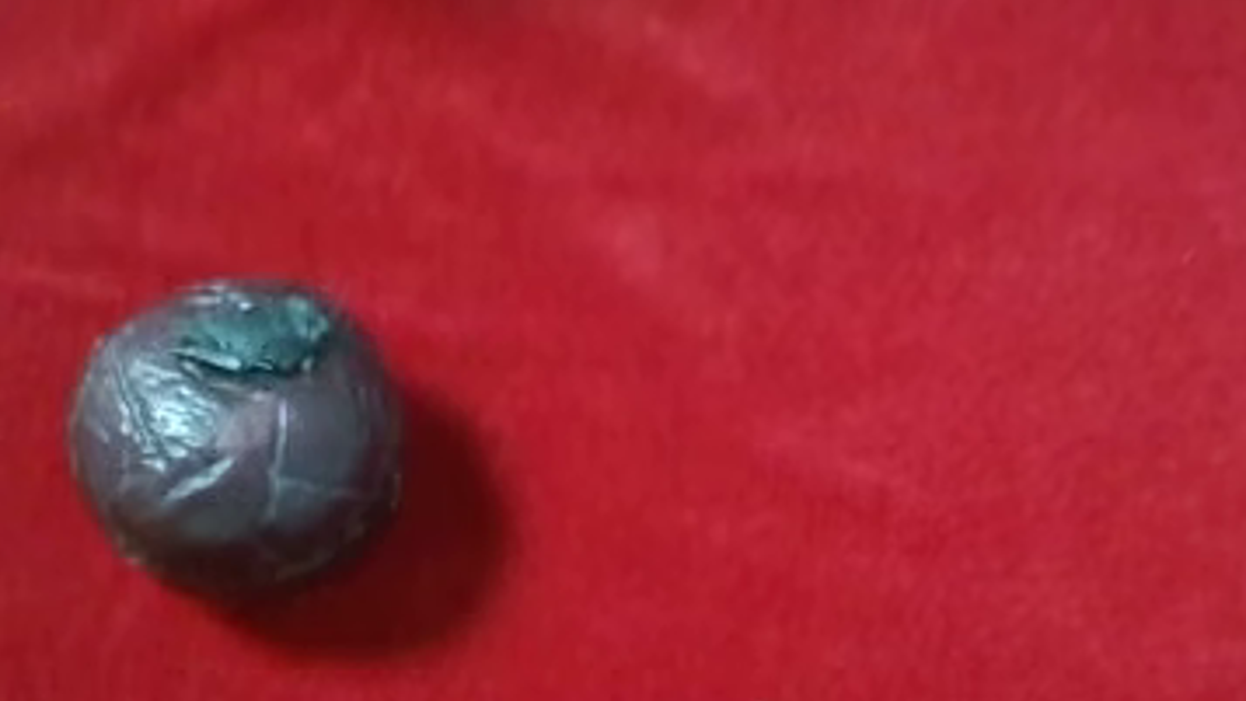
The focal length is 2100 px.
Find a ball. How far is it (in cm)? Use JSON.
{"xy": [232, 441], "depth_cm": 36.2}
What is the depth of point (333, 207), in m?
0.438
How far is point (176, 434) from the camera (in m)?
0.362
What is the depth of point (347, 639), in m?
0.402
